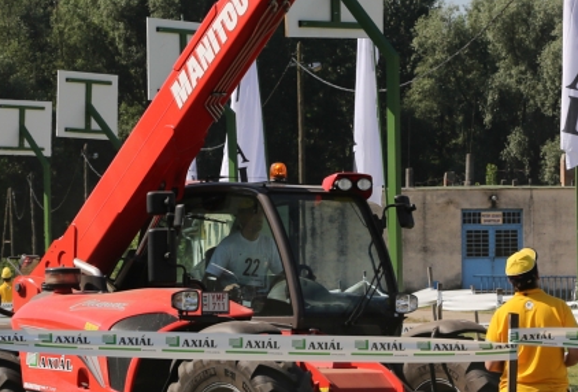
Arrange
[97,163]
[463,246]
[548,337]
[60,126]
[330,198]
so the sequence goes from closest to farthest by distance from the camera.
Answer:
[548,337] → [330,198] → [60,126] → [463,246] → [97,163]

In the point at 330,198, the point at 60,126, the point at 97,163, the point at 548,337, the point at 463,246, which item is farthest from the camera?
the point at 97,163

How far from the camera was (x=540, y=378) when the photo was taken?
864 centimetres

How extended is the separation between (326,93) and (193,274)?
2268 inches

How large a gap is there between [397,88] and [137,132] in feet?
9.84

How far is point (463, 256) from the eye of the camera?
42.9 m

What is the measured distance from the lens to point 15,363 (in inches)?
433

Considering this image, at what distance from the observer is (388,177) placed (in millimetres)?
13220

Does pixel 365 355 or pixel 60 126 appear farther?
pixel 60 126

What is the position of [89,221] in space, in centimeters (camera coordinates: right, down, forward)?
(-158, 20, 1133)

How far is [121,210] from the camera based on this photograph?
11087mm

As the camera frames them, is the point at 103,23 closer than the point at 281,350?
No

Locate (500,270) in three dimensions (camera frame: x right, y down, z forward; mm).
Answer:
(6317, 2211, 43220)

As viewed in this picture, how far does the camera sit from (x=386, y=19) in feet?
229

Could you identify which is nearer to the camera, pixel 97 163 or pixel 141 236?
pixel 141 236

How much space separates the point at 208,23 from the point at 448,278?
108 feet

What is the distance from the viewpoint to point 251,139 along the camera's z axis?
91.7 ft

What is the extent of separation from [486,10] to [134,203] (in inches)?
2362

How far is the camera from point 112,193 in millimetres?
11169

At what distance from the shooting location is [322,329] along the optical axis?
9797 mm

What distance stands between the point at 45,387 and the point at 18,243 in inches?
1971

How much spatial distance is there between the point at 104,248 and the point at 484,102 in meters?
59.0

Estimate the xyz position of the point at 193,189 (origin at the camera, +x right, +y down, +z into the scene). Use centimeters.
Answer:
(-71, -5, 1061)
